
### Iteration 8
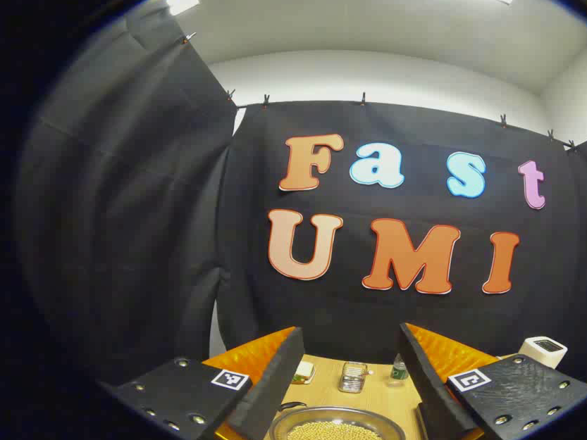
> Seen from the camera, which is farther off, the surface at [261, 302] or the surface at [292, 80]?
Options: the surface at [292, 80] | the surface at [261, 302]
the surface at [292, 80]
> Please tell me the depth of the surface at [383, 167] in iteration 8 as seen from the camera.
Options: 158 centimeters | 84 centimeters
84 centimeters

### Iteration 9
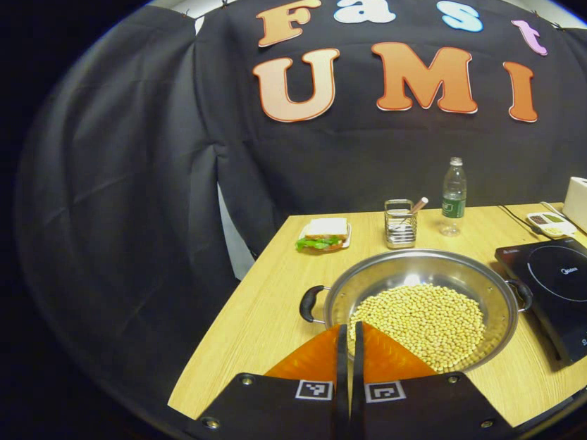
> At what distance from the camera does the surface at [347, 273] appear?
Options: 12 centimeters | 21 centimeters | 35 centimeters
35 centimeters
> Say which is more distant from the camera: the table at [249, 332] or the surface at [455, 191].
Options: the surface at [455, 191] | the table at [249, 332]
the surface at [455, 191]
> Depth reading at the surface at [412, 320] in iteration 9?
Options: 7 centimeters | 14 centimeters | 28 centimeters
28 centimeters
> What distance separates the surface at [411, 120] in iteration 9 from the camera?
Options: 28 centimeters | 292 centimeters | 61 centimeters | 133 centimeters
61 centimeters
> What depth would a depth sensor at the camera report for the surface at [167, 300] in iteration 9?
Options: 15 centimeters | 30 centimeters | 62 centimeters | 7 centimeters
62 centimeters
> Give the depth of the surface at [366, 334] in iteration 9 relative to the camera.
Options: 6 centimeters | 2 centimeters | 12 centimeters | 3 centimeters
12 centimeters
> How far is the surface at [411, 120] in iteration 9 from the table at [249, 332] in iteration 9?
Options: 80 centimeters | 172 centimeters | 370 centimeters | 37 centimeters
80 centimeters
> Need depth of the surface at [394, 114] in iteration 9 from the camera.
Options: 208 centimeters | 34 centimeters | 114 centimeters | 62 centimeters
62 centimeters
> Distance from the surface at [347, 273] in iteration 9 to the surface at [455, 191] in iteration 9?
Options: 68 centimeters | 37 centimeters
37 centimeters
